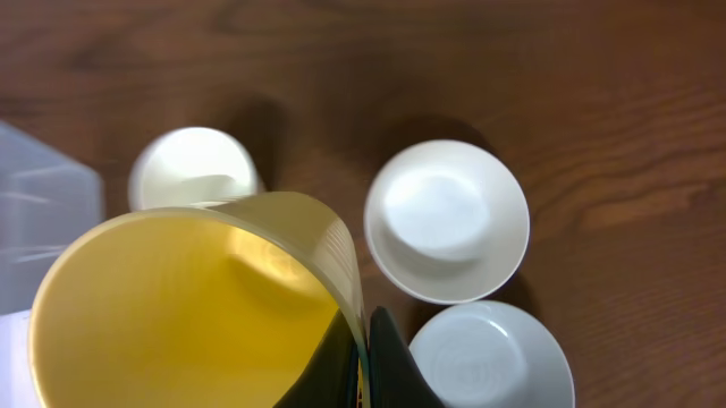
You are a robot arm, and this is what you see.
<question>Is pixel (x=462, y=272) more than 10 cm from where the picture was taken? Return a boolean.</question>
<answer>true</answer>
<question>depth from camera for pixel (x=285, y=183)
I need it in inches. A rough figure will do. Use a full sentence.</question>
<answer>The depth of pixel (x=285, y=183) is 13 in.</answer>
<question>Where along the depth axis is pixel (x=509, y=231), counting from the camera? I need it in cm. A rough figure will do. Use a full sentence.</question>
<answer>Measured from the camera, pixel (x=509, y=231) is 28 cm away.</answer>
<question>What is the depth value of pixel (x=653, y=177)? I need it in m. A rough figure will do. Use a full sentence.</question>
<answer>The distance between the lens and pixel (x=653, y=177) is 0.32 m.</answer>
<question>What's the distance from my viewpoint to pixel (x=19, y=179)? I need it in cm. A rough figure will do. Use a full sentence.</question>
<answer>Pixel (x=19, y=179) appears at a camera distance of 32 cm.</answer>
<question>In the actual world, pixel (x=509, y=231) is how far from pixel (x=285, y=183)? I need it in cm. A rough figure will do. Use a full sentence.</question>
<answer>The distance from pixel (x=509, y=231) to pixel (x=285, y=183) is 19 cm.</answer>
